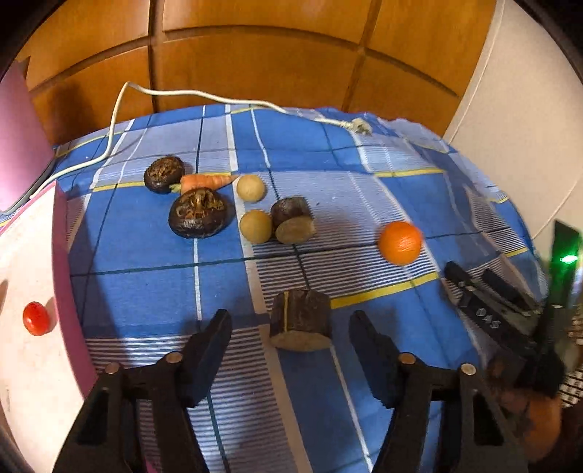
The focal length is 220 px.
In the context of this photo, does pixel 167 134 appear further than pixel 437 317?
Yes

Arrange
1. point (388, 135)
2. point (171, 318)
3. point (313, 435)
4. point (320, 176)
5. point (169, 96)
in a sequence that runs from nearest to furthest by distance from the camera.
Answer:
point (313, 435) < point (171, 318) < point (320, 176) < point (169, 96) < point (388, 135)

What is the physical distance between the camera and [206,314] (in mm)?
134

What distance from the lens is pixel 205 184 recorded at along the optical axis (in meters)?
0.186

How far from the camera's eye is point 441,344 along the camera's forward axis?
0.467 ft

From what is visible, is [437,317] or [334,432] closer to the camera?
[334,432]

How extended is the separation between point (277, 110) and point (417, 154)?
27.8cm

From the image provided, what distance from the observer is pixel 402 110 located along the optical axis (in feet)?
1.406

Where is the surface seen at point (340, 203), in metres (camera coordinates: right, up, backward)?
(0.052, 0.051, -0.221)

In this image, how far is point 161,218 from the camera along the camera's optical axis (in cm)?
17.1

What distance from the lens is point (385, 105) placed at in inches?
16.21

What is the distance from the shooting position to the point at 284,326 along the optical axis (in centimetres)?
10.8

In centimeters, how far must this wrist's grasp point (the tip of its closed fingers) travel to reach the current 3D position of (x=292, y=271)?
4.0

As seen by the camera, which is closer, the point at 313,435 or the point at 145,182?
the point at 313,435

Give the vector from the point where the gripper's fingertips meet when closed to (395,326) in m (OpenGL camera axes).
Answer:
(0.080, -0.020, -0.018)

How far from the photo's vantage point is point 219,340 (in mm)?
87

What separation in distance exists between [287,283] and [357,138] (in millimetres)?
242

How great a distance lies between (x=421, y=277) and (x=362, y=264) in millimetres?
63

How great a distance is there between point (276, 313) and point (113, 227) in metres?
0.165

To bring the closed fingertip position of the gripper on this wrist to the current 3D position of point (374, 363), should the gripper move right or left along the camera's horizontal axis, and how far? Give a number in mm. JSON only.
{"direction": "right", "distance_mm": 33}

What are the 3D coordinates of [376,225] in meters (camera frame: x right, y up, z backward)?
(0.087, 0.028, -0.212)

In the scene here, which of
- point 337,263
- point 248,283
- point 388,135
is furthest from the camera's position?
point 388,135

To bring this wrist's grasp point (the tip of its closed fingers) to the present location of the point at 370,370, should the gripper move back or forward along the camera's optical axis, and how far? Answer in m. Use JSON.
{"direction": "back", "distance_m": 0.056}

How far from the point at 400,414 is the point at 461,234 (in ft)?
0.949

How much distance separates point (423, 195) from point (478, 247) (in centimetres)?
11.3

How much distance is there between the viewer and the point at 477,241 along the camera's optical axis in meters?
0.239

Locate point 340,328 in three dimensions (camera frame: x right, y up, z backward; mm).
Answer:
(35, -51, -143)
